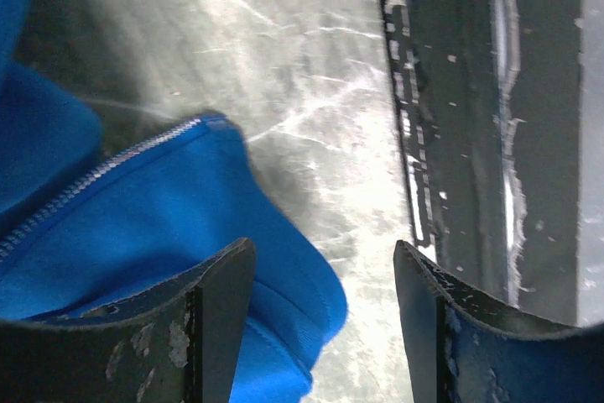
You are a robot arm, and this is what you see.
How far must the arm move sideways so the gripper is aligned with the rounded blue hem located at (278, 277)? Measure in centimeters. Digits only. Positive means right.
-2.7

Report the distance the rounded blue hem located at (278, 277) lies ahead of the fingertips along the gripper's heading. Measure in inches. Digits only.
0.5

